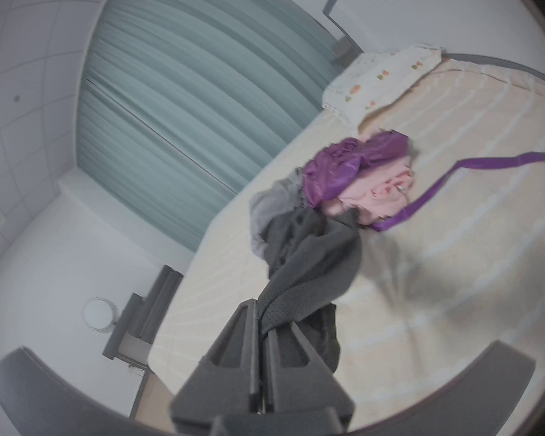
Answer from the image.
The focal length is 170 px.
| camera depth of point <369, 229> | 303 millimeters |
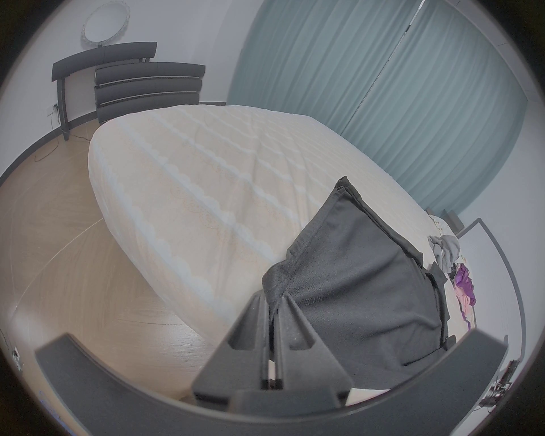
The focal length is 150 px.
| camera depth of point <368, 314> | 139 millimeters |
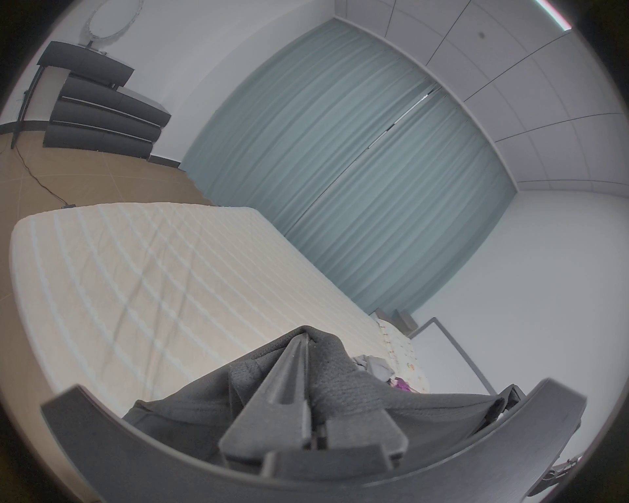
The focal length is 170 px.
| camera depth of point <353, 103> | 1344 millimeters |
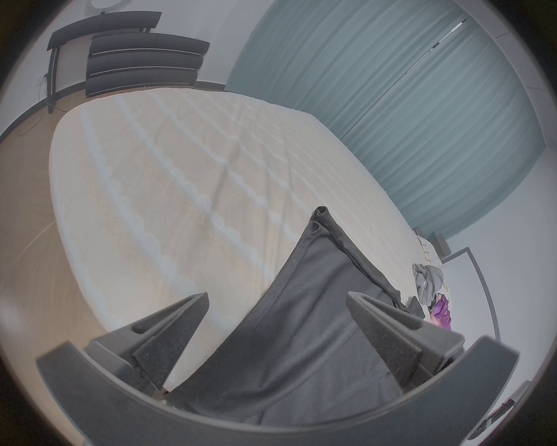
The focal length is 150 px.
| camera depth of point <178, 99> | 246 millimeters |
